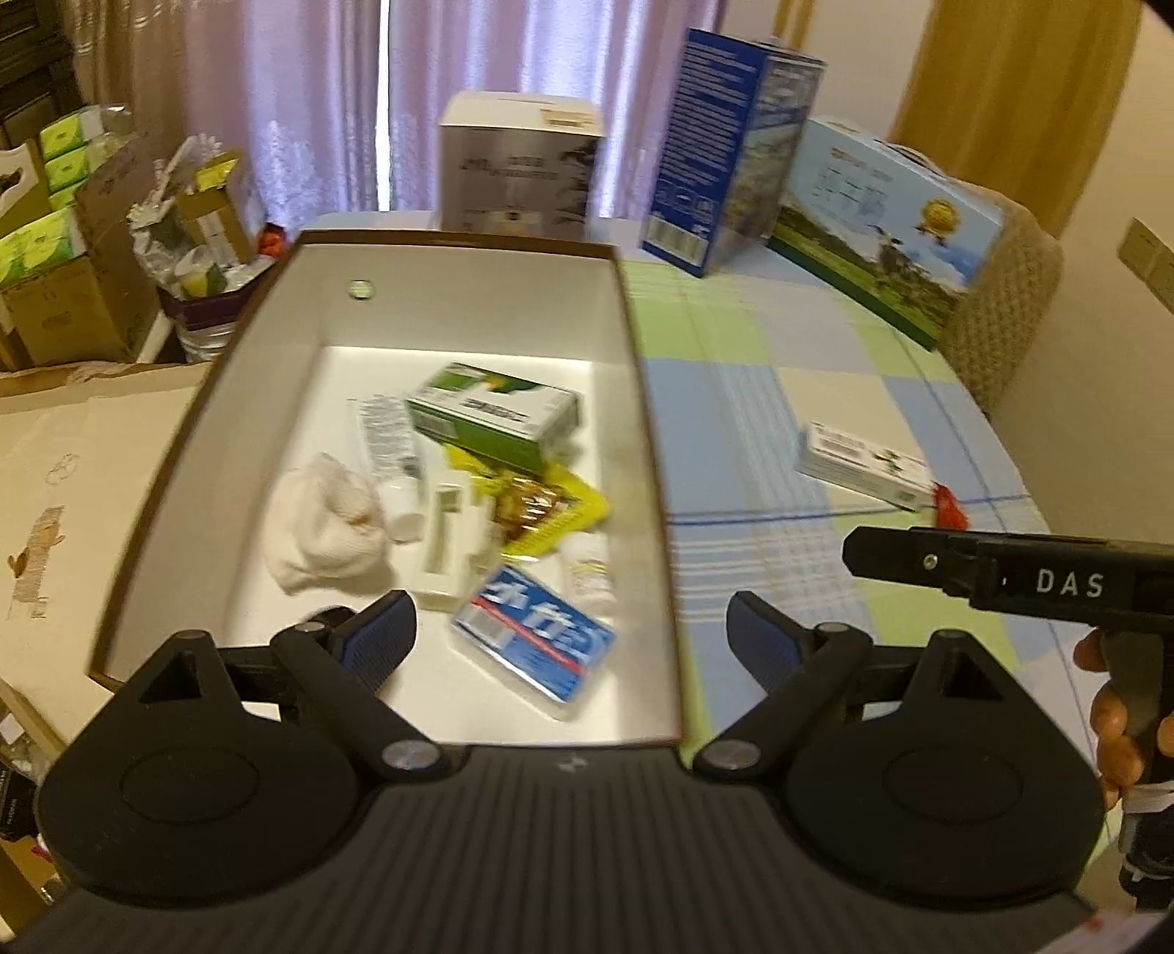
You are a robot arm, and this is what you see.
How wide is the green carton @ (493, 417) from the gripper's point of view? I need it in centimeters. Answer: Approximately 6.3 centimeters
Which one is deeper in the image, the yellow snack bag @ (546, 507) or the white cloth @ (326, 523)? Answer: The yellow snack bag
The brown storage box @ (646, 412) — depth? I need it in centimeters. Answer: Approximately 28.1 centimeters
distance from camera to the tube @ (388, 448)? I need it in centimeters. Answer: Approximately 36.8 centimeters
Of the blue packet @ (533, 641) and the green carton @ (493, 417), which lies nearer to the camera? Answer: The blue packet
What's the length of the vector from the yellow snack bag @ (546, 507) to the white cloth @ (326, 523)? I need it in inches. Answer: Approximately 5.5 inches
